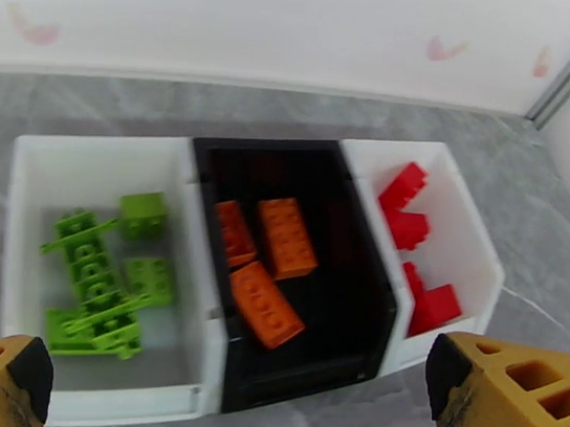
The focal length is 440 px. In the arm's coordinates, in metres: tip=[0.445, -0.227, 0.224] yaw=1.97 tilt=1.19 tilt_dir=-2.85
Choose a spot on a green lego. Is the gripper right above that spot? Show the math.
Green lego: at (143, 211)
Spot straight below the gripper: (161, 416)
Offset right in the image ~ -0.024 m
Offset up in the image ~ 0.144 m
Image right, in the arm's axes = (cos(yaw), sin(yaw)) = (cos(1.97), sin(1.97)) = (-0.389, 0.921)
Image up, in the arm's axes = (-sin(yaw), cos(yaw)) = (-0.921, -0.389)
Move = offset right * image right + offset up * image up = -0.024 * (-0.389, 0.921) + 0.144 * (-0.921, -0.389) = (-0.123, -0.078) m
Goal = tip + move = (0.445, -0.227) + (-0.123, -0.078) = (0.322, -0.305) m
Distance to move = sqrt((-0.123)**2 + (-0.078)**2) = 0.146 m
Lined up (within 0.02 m)? 0.146 >= 0.02, so no
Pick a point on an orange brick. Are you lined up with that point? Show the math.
Orange brick: at (241, 251)
Spot straight below the gripper: (161, 416)
Offset right in the image ~ 0.054 m
Offset up in the image ~ 0.131 m
Image right, in the arm's axes = (cos(yaw), sin(yaw)) = (cos(1.97), sin(1.97)) = (-0.389, 0.921)
Image up, in the arm's axes = (-sin(yaw), cos(yaw)) = (-0.921, -0.389)
Move = offset right * image right + offset up * image up = 0.054 * (-0.389, 0.921) + 0.131 * (-0.921, -0.389) = (-0.142, -0.001) m
Goal = tip + move = (0.445, -0.227) + (-0.142, -0.001) = (0.303, -0.228) m
Distance to move = sqrt((-0.142)**2 + (-0.001)**2) = 0.142 m
Lined up (within 0.02 m)? 0.142 >= 0.02, so no
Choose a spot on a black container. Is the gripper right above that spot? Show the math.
Black container: at (346, 307)
Spot straight below the gripper: (161, 416)
Offset right in the image ~ 0.132 m
Offset up in the image ~ 0.086 m
Image right, in the arm's axes = (cos(yaw), sin(yaw)) = (cos(1.97), sin(1.97)) = (-0.389, 0.921)
Image up, in the arm's axes = (-sin(yaw), cos(yaw)) = (-0.921, -0.389)
Move = offset right * image right + offset up * image up = 0.132 * (-0.389, 0.921) + 0.086 * (-0.921, -0.389) = (-0.131, 0.088) m
Goal = tip + move = (0.445, -0.227) + (-0.131, 0.088) = (0.314, -0.139) m
Distance to move = sqrt((-0.131)**2 + 0.088**2) = 0.158 m
Lined up (within 0.02 m)? 0.158 >= 0.02, so no
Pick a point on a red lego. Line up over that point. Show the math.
Red lego: at (410, 181)
Spot straight below the gripper: (161, 416)
Offset right in the image ~ 0.191 m
Offset up in the image ~ 0.190 m
Image right, in the arm's axes = (cos(yaw), sin(yaw)) = (cos(1.97), sin(1.97)) = (-0.389, 0.921)
Image up, in the arm's axes = (-sin(yaw), cos(yaw)) = (-0.921, -0.389)
Move = offset right * image right + offset up * image up = 0.191 * (-0.389, 0.921) + 0.190 * (-0.921, -0.389) = (-0.249, 0.102) m
Goal = tip + move = (0.445, -0.227) + (-0.249, 0.102) = (0.196, -0.125) m
Distance to move = sqrt((-0.249)**2 + 0.102**2) = 0.269 m
Lined up already (within 0.02 m)? 0.269 >= 0.02, so no
